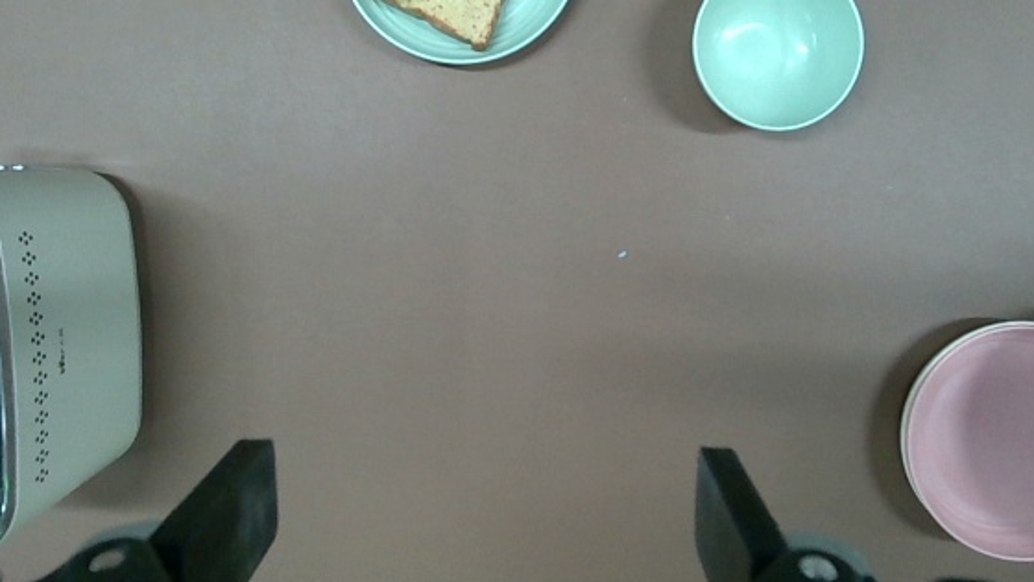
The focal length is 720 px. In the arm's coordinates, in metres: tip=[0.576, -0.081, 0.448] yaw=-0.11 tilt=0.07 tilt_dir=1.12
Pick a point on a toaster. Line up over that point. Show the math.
Toaster: pixel (30, 339)
Where the gripper would land: (509, 277)
Gap right in the picture: about -0.310 m
Gap up in the picture: about -0.019 m
Picture right, in the arm's axes = (cos(yaw), sin(yaw)) = (cos(-0.11), sin(-0.11)) = (0.994, -0.110)
Picture up, in the arm's axes = (-sin(yaw), cos(yaw)) = (0.110, 0.994)
Move = gap right * picture right + gap up * picture up = -0.310 * (0.994, -0.110) + (-0.019) * (0.110, 0.994) = (-0.310, 0.015) m
Target = tip + move = (0.576, -0.081) + (-0.310, 0.015) = (0.266, -0.066) m
Distance to move = sqrt((-0.310)^2 + 0.015^2) = 0.310 m
Lined up before moving (within 0.02 m)? 0.310 >= 0.02, so no
